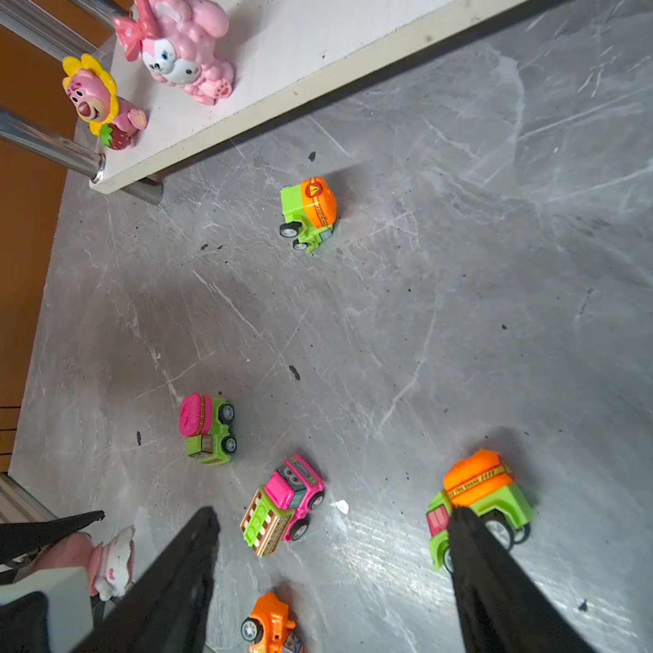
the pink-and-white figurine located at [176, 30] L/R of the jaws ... left
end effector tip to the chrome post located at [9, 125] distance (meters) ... 0.418
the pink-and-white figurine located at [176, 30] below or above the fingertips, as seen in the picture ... above
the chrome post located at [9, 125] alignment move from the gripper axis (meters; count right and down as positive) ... [-0.280, -0.083]
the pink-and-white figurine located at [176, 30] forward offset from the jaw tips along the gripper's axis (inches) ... 7.9
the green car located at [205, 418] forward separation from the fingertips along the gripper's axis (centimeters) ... 15.7
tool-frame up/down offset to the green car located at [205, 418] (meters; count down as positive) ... 0.104
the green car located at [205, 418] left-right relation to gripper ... left
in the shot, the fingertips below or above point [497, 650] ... above
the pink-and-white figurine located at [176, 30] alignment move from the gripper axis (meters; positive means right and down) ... [-0.088, -0.131]
